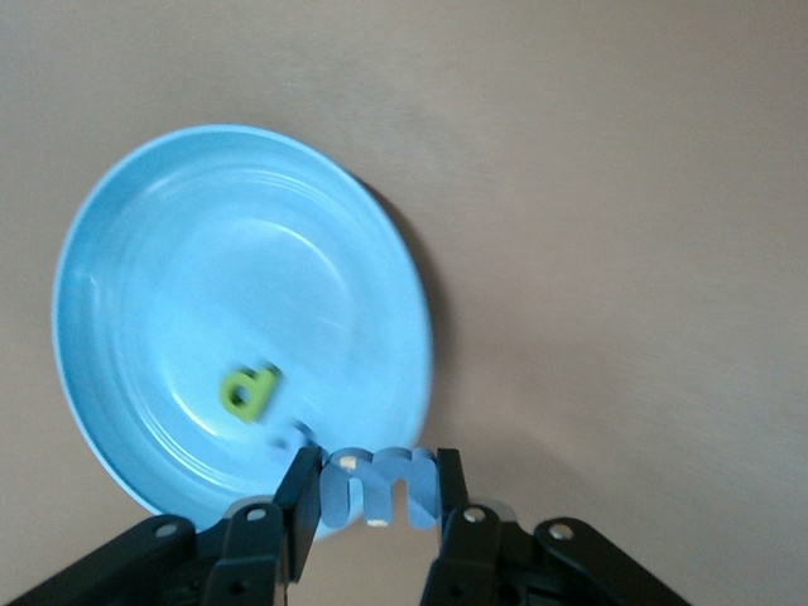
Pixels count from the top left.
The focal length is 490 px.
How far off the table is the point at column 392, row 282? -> approximately 1.8 centimetres
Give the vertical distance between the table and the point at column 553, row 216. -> approximately 0.0 centimetres
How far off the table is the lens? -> approximately 22.1 centimetres
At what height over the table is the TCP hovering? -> approximately 7.2 centimetres
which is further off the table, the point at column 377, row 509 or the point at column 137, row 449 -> the point at column 377, row 509
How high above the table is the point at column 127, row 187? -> approximately 2.1 centimetres
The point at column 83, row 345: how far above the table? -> approximately 1.8 centimetres
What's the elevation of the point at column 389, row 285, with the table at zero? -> approximately 1.7 centimetres
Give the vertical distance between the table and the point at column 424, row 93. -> approximately 0.0 centimetres
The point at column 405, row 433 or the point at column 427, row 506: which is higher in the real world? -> the point at column 427, row 506
